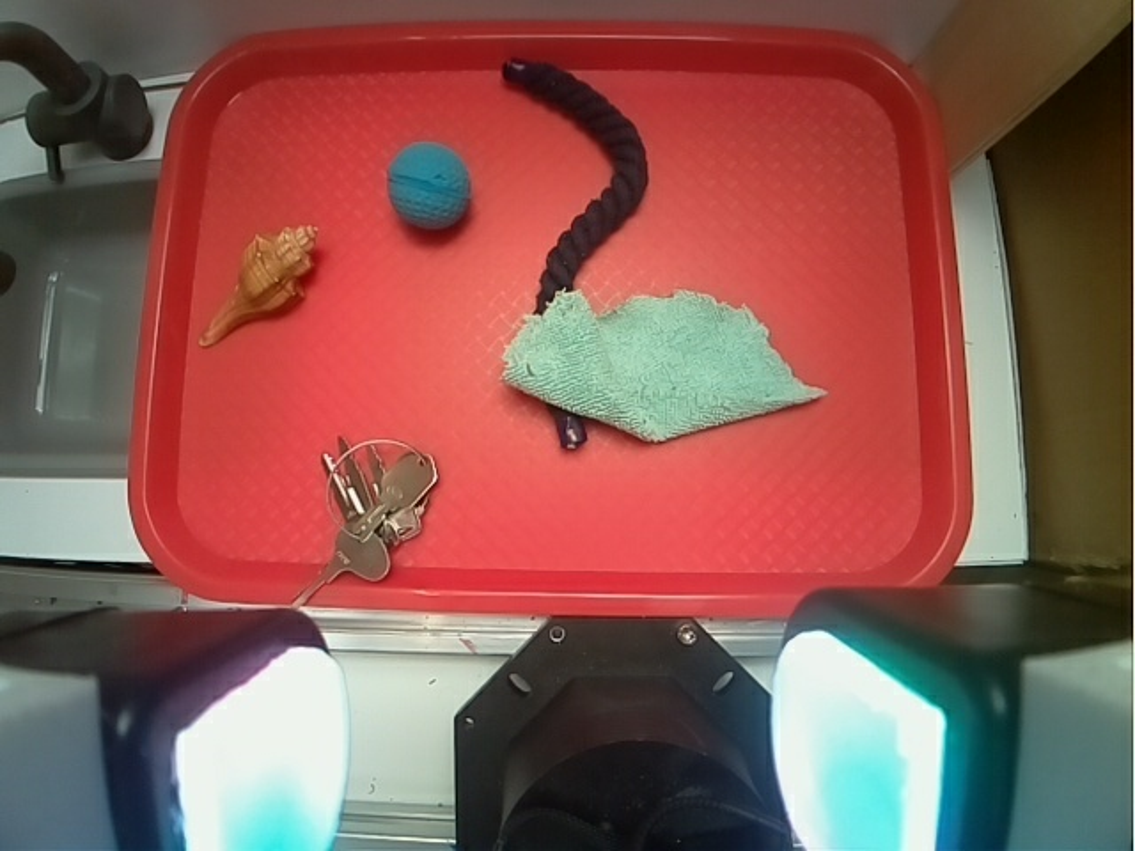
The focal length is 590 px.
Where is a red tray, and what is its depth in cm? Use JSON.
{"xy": [548, 585], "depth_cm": 28.0}
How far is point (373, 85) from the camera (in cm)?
31.9
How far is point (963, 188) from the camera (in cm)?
30.5
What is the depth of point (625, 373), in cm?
29.0
